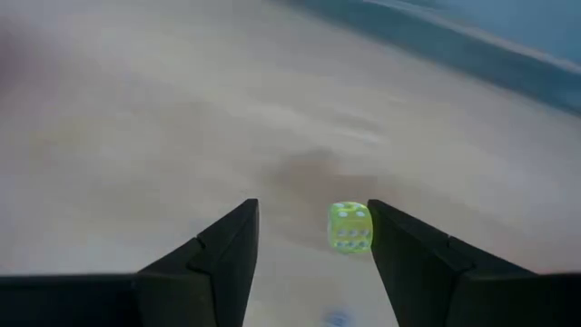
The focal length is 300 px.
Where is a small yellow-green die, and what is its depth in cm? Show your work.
Location: (349, 226)
Edge pixels: (350, 202), (350, 253)
Size in the image = 253 - 202 = 51 px
True size: about 1.9 cm
Depth = focal length * true size / size in the image = 300 * 1.9 / 51 = 11.2 cm
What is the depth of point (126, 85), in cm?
25.0
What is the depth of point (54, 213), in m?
0.251
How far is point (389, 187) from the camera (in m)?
0.241
